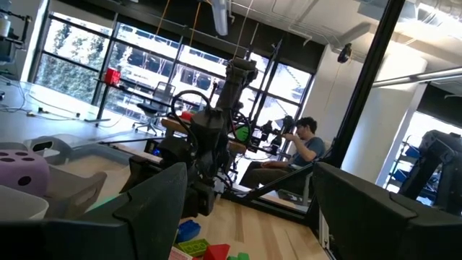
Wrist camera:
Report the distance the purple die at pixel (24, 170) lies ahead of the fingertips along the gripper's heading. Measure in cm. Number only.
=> 22.3
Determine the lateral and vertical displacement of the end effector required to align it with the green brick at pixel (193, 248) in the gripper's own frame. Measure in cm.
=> left 8.2, down 28.3
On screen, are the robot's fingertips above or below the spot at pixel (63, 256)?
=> Above.
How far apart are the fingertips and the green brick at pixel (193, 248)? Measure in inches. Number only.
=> 14.6
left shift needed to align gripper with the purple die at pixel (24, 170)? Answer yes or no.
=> Yes.
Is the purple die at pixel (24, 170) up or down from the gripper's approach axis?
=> down
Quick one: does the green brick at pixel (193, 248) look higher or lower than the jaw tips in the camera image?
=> Lower.
